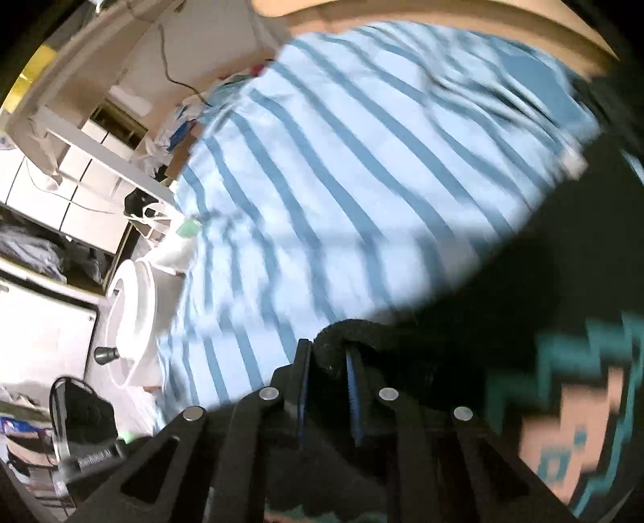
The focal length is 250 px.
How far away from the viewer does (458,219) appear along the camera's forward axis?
0.413ft

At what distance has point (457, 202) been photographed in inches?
4.98

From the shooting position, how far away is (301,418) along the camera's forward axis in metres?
0.066

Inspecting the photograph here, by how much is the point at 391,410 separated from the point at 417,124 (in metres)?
0.169

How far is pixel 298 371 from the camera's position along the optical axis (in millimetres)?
87

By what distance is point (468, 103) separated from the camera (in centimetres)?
12.2

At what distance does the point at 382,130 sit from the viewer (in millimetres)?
148

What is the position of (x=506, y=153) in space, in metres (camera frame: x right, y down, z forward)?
(0.121, -0.082, 0.112)

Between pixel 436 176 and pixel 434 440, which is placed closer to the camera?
pixel 434 440

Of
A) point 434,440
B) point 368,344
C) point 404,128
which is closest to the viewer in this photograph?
point 434,440

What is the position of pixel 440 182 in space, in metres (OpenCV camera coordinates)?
(0.073, -0.059, 0.131)

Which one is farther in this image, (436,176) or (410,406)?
(436,176)

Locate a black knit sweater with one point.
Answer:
(564,322)

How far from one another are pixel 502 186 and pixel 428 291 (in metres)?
0.083

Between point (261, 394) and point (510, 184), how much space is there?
0.171m

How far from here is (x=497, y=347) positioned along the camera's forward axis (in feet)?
0.378

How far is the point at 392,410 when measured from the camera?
0.064 metres

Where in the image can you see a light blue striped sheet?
(342, 160)

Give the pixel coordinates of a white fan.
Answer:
(133, 309)

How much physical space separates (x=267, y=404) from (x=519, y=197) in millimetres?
169
